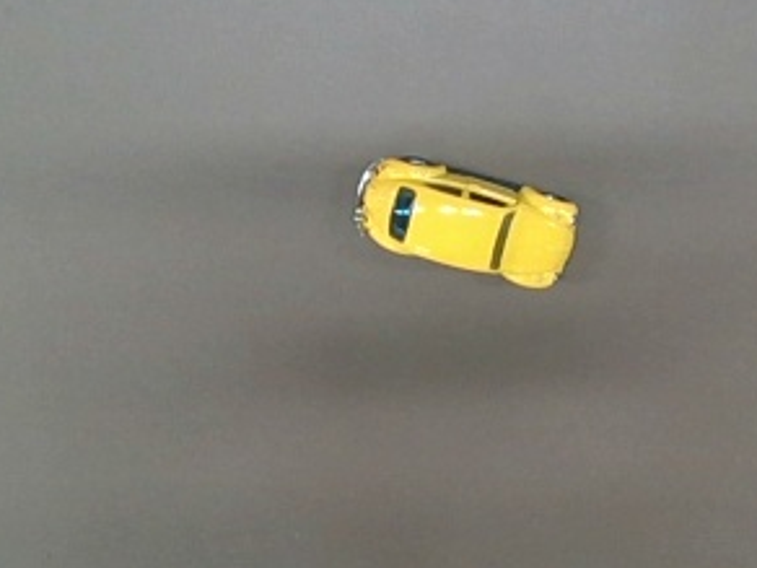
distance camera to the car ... 47.8 centimetres.
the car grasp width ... 4.6 centimetres.
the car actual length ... 10.9 centimetres.
